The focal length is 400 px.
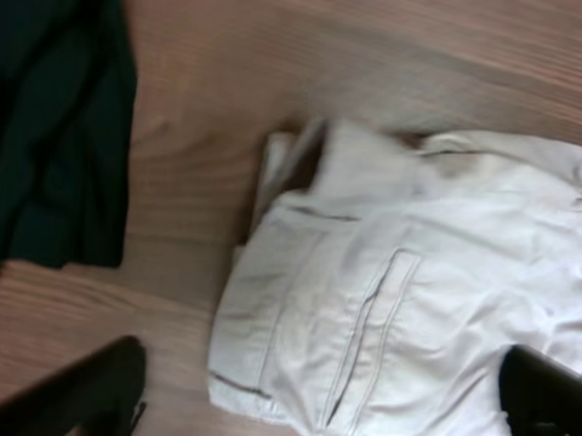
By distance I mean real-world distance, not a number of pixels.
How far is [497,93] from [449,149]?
51mm

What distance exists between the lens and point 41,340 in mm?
306

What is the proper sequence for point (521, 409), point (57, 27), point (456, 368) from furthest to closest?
point (456, 368)
point (57, 27)
point (521, 409)

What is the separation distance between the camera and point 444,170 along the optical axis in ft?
0.866

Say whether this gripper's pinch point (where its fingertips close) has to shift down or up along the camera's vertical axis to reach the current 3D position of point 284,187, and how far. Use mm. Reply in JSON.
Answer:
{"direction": "up", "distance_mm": 56}

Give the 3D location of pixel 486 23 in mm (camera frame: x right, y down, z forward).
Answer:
(131, -131, 252)

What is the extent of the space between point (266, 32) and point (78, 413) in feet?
0.800

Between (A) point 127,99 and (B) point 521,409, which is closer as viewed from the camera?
(B) point 521,409

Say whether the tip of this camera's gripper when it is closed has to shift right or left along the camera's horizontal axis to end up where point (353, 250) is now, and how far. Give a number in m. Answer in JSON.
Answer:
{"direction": "right", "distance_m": 0.036}

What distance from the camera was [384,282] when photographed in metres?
0.273

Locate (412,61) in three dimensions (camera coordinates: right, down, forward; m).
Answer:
(0.082, -0.106, 0.258)

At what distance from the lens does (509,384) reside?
0.084 m

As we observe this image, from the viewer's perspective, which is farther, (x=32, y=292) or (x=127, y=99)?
(x=32, y=292)

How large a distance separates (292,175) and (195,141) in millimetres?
69

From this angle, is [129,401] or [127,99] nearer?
[129,401]

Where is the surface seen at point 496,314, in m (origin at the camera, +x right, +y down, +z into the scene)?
(0.156, 0.073, 0.285)

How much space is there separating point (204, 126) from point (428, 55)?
15.9 centimetres

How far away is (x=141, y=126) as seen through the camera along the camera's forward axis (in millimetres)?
273

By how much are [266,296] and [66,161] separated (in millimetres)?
155

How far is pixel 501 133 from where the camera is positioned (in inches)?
10.41

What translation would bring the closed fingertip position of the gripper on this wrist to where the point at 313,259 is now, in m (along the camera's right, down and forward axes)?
(0.008, -0.005, 0.178)

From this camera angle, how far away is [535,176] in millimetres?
263

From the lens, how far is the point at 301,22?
257 mm

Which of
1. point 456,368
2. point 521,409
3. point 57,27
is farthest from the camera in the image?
point 456,368

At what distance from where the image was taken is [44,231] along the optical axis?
0.272 metres

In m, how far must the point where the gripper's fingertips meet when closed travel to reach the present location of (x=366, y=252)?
0.183

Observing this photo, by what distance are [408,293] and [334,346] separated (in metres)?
0.065
